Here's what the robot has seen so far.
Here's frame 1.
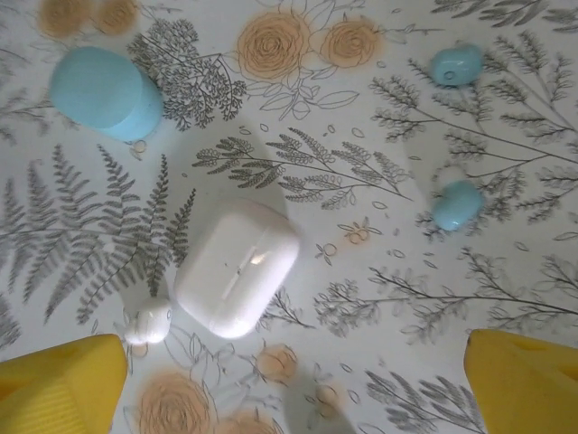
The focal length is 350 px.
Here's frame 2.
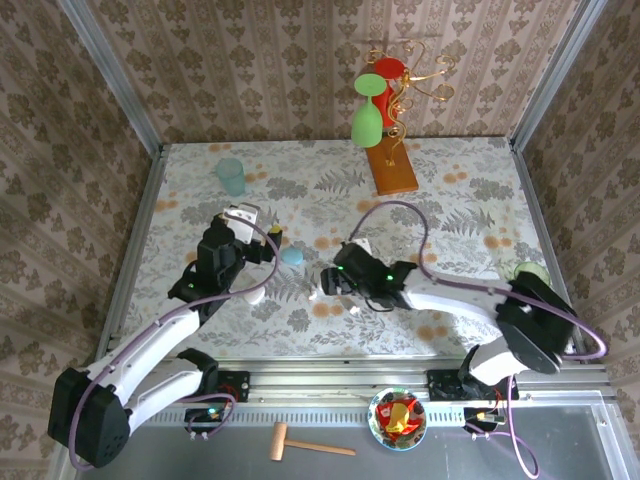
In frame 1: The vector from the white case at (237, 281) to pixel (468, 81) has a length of 136 mm.
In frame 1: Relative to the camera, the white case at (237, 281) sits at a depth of 152 mm.
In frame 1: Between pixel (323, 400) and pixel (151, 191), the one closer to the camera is pixel (323, 400).
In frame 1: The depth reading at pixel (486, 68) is 163 mm.
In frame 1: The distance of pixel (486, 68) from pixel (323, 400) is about 169 mm.
